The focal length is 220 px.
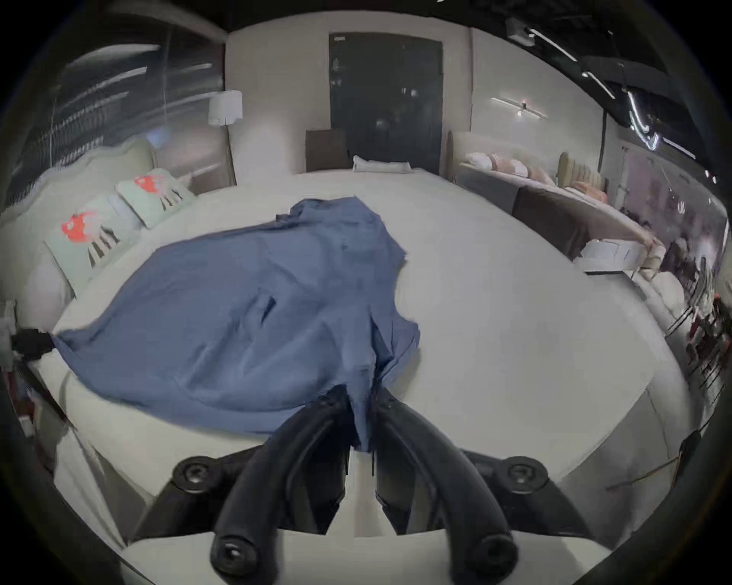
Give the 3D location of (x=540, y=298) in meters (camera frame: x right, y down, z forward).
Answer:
(0.262, 0.006, 0.258)

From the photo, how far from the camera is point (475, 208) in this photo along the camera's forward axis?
0.576 metres

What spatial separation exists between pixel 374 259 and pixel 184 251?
17.72 inches

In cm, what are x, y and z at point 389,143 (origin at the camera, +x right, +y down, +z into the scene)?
(30.5, -196.4, 237.6)

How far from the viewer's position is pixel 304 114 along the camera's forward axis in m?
2.005

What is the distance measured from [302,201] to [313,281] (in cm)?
34.5

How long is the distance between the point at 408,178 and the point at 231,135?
2.715m

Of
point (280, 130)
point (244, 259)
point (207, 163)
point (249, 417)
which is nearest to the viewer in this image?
point (249, 417)

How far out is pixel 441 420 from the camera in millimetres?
151

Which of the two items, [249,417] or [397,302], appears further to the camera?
[397,302]

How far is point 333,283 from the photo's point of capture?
10.65 inches

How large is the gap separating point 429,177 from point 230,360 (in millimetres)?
1151

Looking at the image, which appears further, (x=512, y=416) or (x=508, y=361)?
(x=508, y=361)

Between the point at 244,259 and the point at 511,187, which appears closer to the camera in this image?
the point at 244,259

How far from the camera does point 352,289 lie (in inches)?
10.36

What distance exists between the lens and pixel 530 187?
49.68 inches

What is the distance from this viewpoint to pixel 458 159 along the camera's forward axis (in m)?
2.313

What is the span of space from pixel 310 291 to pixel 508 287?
0.916ft

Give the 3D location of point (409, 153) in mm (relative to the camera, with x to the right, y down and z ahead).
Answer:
(585, -1883, 2478)

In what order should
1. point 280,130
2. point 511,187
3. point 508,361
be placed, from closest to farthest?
1. point 508,361
2. point 511,187
3. point 280,130

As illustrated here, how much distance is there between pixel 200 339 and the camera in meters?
0.192

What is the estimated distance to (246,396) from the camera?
142 mm

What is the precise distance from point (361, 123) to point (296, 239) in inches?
107.86
